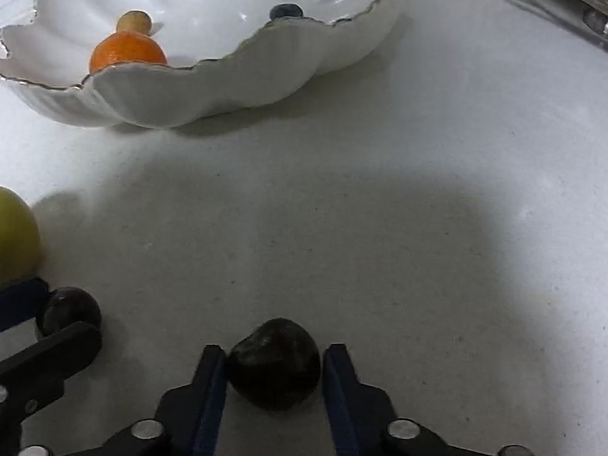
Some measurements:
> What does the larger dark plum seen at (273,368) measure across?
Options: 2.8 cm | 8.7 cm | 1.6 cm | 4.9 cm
2.8 cm
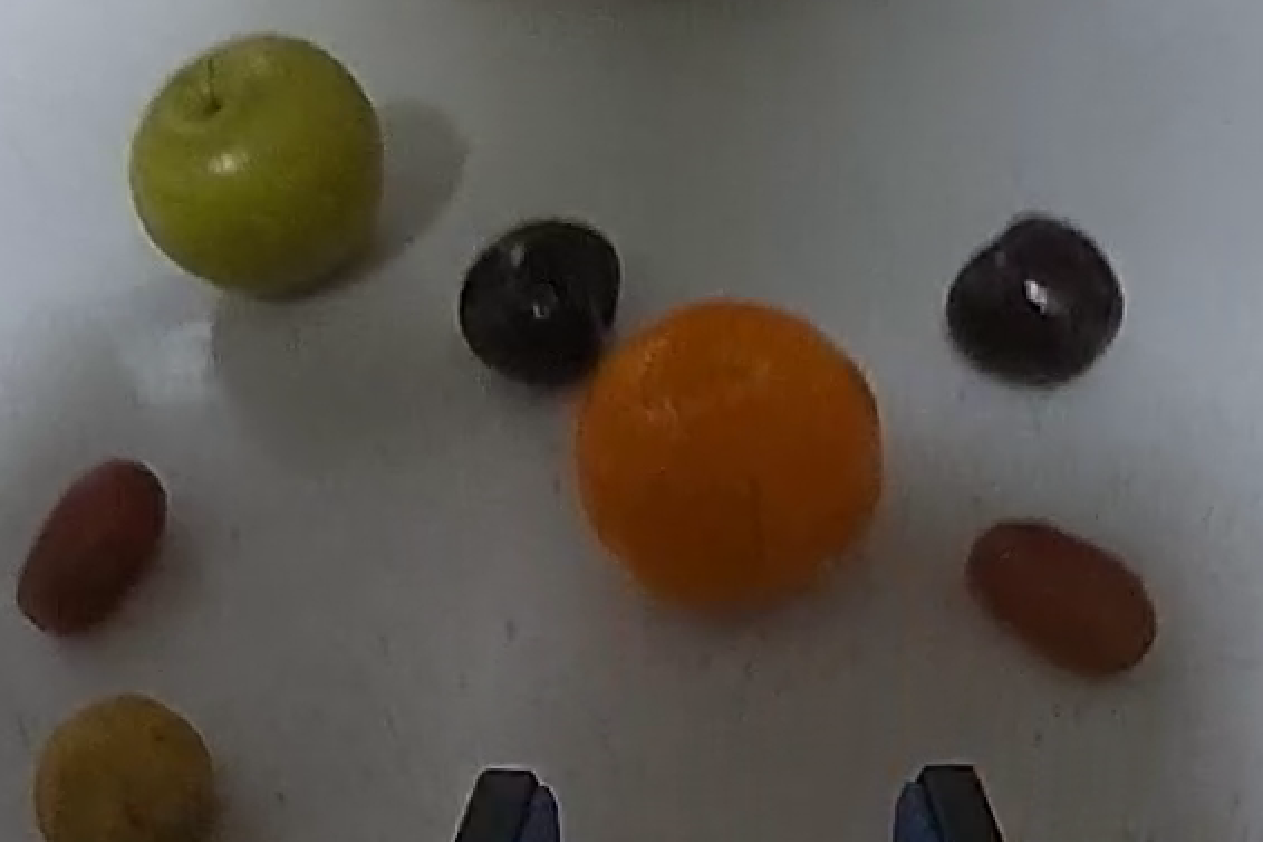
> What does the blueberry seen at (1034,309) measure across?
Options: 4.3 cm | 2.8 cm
2.8 cm
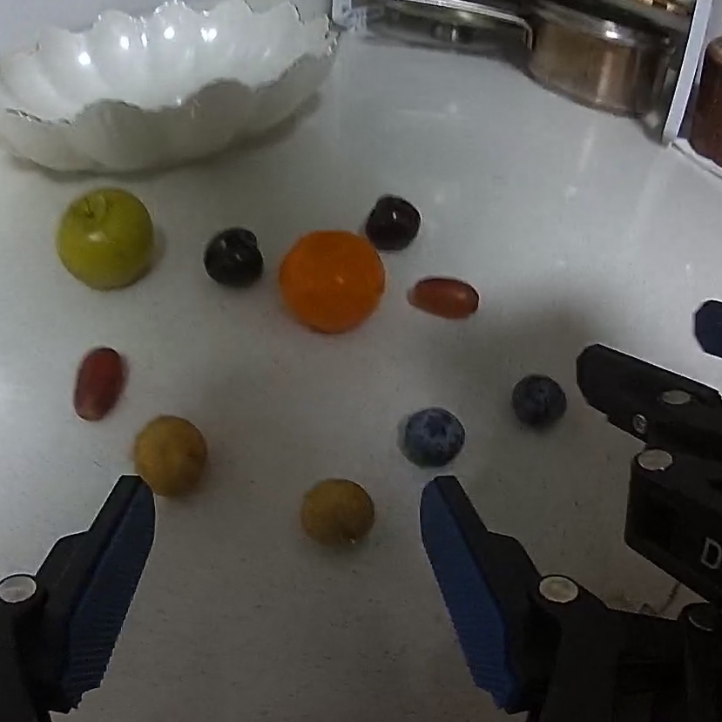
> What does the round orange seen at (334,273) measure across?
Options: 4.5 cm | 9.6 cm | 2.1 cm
4.5 cm
